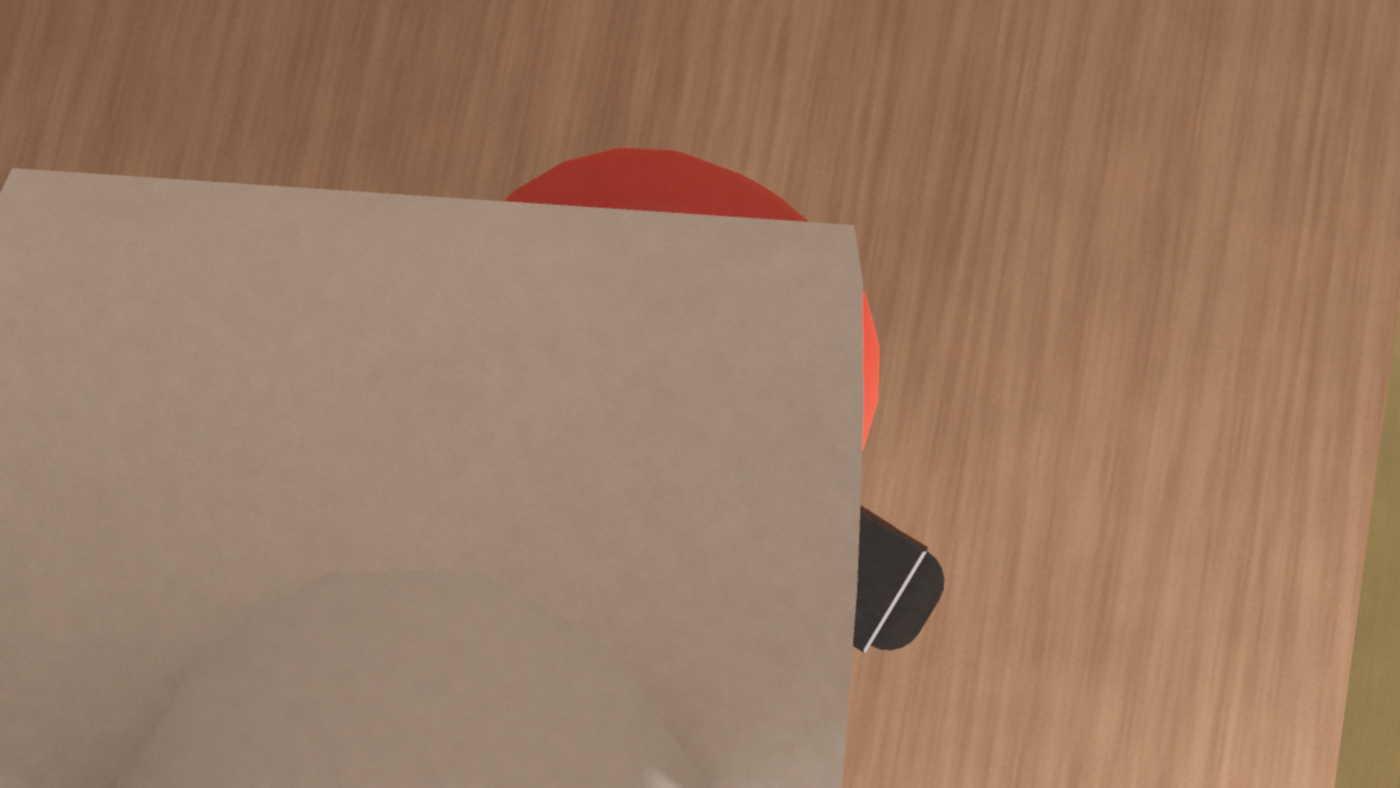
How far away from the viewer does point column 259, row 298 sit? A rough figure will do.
Estimated at 486 millimetres.
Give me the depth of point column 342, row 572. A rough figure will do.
Somewhere near 472 millimetres.
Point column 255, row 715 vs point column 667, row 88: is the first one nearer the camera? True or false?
True
